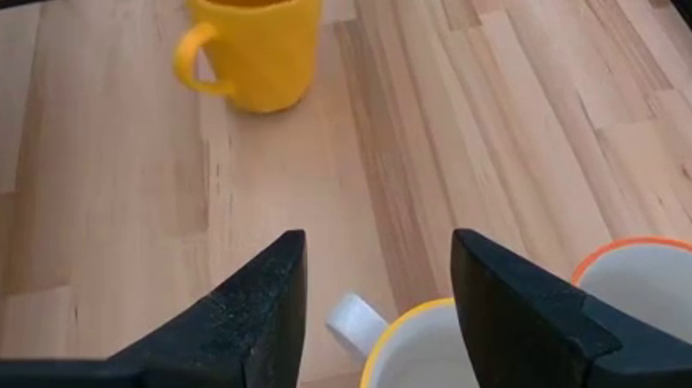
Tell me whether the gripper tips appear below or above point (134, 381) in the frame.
Above.
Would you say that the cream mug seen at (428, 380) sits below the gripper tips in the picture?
Yes.
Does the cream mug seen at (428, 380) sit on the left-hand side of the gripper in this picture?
No.
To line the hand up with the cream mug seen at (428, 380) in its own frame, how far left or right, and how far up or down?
Right: 42 millimeters, down: 165 millimeters.
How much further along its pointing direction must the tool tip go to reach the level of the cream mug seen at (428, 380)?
136 millimeters.
